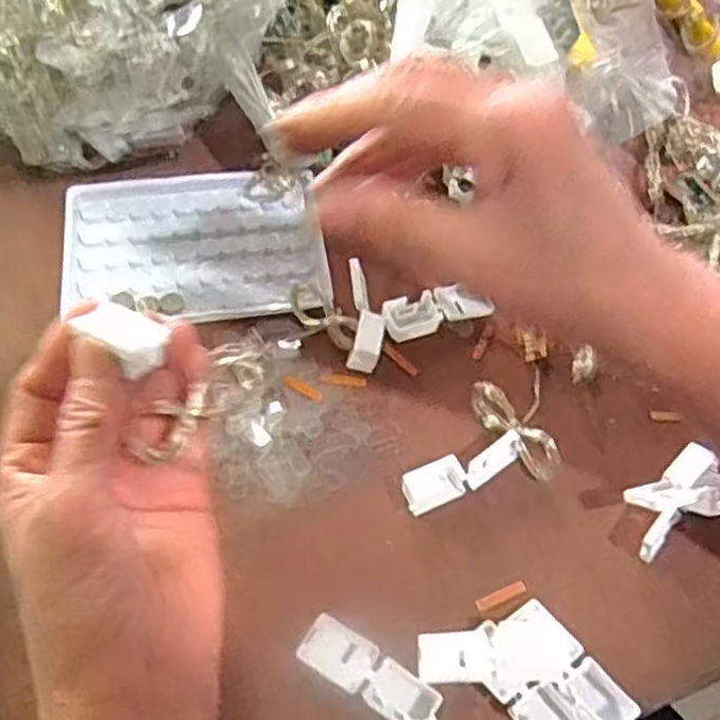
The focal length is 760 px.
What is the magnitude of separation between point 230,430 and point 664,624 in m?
0.201

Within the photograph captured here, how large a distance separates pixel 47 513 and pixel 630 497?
0.726 ft

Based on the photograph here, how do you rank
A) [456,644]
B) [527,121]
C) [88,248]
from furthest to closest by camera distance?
[88,248]
[456,644]
[527,121]

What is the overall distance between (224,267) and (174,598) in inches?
7.43

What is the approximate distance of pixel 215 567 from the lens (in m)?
0.271

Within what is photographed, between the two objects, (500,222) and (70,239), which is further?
(70,239)

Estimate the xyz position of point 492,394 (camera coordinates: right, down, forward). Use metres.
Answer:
(0.059, 0.016, 0.342)

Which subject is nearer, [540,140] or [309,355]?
[540,140]

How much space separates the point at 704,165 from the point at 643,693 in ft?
0.806

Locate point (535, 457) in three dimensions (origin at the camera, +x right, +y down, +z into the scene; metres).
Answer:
(0.078, 0.043, 0.338)

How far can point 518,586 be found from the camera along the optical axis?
31.6 cm

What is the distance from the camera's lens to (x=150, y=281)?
1.268 feet

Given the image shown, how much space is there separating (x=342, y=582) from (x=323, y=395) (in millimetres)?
86

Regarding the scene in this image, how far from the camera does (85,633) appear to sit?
8.92 inches

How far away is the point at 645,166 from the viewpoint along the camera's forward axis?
40.2 cm

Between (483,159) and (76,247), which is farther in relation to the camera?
(76,247)

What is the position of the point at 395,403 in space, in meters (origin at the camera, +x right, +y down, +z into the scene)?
(0.017, 0.020, 0.357)

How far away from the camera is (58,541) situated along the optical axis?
231mm

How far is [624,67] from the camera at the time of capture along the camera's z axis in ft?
1.279

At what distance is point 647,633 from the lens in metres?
0.310

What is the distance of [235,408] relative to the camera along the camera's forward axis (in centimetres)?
35.3

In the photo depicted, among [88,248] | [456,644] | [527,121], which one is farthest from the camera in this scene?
[88,248]

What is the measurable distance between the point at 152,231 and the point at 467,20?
0.203m
